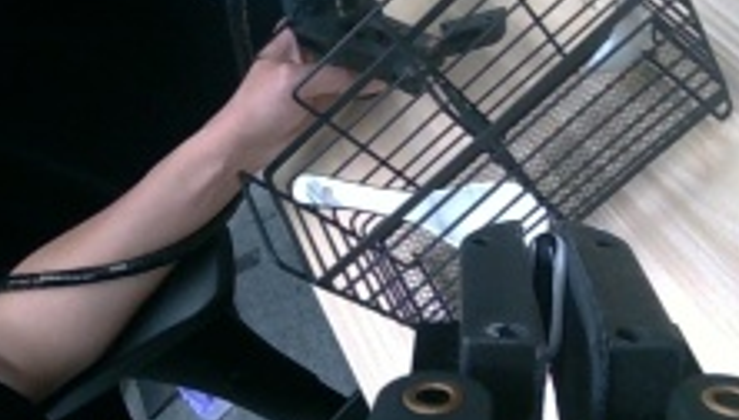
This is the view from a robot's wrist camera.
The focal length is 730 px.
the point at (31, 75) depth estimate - 1.33 m
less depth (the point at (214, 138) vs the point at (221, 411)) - the point at (214, 138)
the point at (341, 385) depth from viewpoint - 1.30 m
